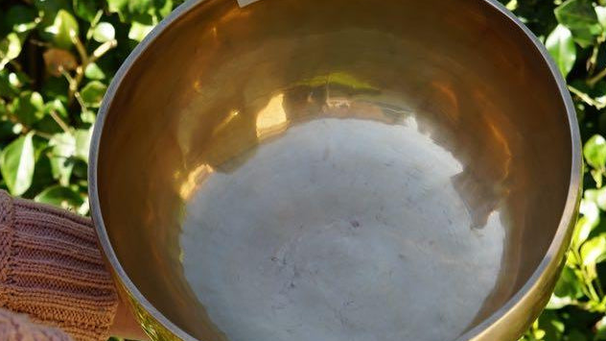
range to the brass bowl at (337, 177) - 1.36m
